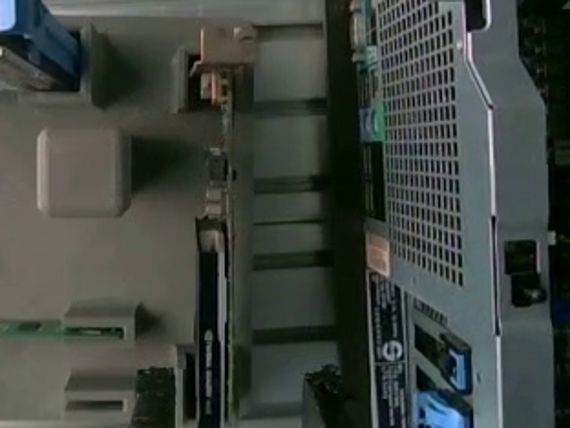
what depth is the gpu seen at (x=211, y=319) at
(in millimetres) about 299 millimetres
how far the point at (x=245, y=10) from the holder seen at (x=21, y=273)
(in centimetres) about 17.9 centimetres
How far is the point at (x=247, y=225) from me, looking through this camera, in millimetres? about 378 millimetres
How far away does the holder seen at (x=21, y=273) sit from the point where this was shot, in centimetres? about 35.9 centimetres
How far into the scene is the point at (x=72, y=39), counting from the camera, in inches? about 11.9 inches
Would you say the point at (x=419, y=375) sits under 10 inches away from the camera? no
